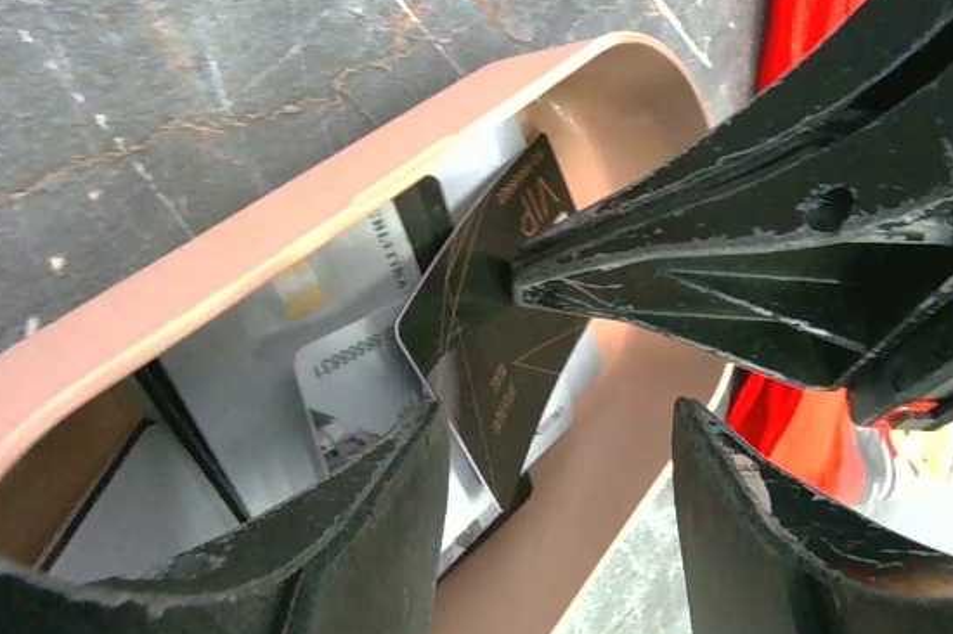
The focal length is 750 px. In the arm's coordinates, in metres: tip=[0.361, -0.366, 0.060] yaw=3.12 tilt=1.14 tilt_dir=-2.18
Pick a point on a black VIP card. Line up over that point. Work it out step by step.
Black VIP card: at (487, 347)
Spot straight below the gripper: (410, 399)
Gap right in the picture ≈ 0.009 m
Gap up in the picture ≈ 0.013 m
Picture right, in the arm's axes = (cos(yaw), sin(yaw)) = (cos(3.12), sin(3.12)) = (-1.000, 0.022)
Picture up, in the arm's axes = (-sin(yaw), cos(yaw)) = (-0.022, -1.000)
Move = gap right × picture right + gap up × picture up = 0.009 × (-1.000, 0.022) + 0.013 × (-0.022, -1.000) = (-0.009, -0.013) m
Target = tip + move = (0.361, -0.366) + (-0.009, -0.013) = (0.352, -0.379) m
Length of the move = √((-0.009)² + (-0.013)²) = 0.016 m
Lined up before the move (within 0.02 m)? 0.016 < 0.02, so yes
